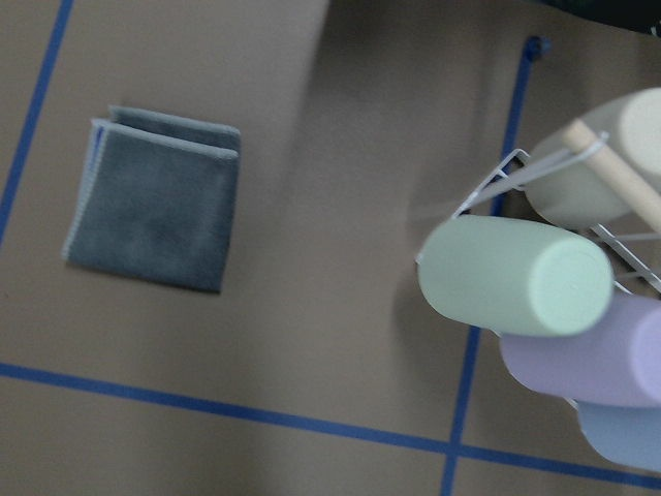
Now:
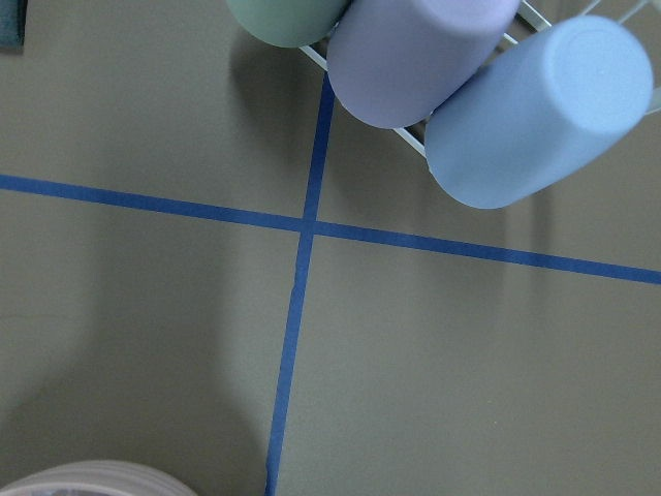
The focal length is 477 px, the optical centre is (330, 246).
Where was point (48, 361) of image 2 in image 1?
out of view
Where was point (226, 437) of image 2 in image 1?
out of view
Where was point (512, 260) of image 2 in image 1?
out of view
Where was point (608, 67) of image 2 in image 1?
out of view
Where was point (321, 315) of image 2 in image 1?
out of view
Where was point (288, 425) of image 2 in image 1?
out of view
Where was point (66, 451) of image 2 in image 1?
out of view
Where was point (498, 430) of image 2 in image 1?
out of view
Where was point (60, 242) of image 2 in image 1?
out of view
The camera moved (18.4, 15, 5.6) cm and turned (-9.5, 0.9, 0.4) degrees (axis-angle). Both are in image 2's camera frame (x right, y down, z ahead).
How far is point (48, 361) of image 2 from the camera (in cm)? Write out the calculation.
Match in image 1: out of view, so can't triangulate
Depth ~ 34.4 cm
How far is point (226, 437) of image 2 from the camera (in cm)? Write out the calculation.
Match in image 1: out of view, so can't triangulate
Depth ~ 35.6 cm
